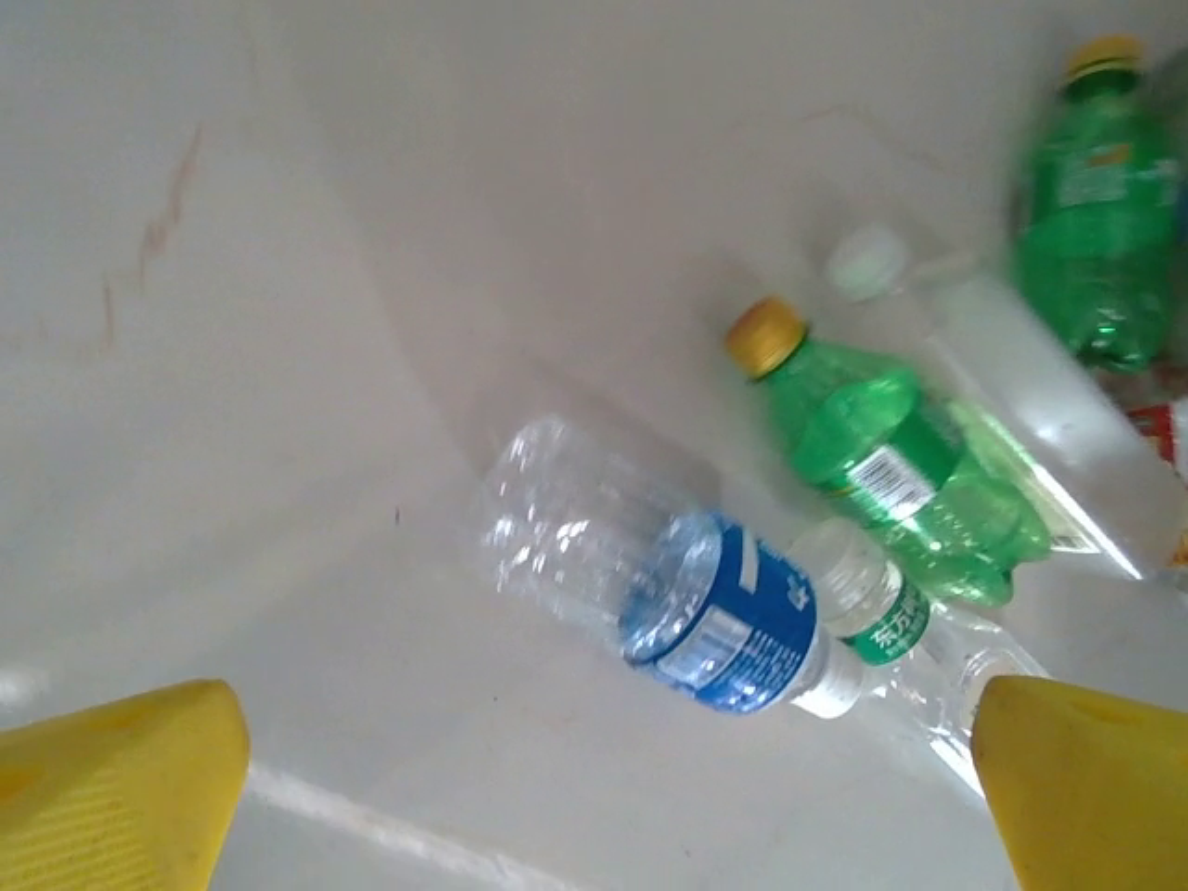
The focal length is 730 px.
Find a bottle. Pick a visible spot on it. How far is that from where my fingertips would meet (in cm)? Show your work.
Where the fingertips would meet: pixel (607, 716), depth ~ 9.4 cm
Bottle: pixel (864, 437), depth ~ 27.0 cm
Forward = object depth - fingertip depth = 27.0 - 9.4 = 17.6 cm
Right of the fingertips ~ 9.8 cm
Down from the fingertips ~ -3.8 cm
Distance = sqrt(forward**2 + right**2 + down**2) = sqrt(17.6**2 + 9.8**2 + (-3.8)**2) = 20.5 cm
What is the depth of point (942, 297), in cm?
29.4
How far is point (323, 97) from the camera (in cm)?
25.7
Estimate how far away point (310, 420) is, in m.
0.253
